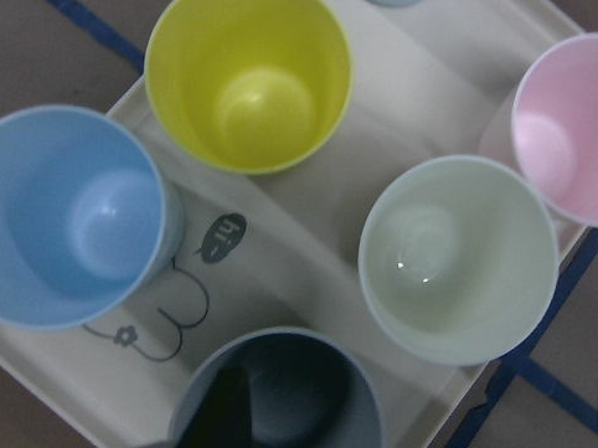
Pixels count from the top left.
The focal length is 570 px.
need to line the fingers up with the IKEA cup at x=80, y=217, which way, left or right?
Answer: left
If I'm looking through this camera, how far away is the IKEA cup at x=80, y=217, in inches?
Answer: 10.7in
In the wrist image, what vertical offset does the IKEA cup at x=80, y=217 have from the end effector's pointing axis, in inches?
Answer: up 0.9in
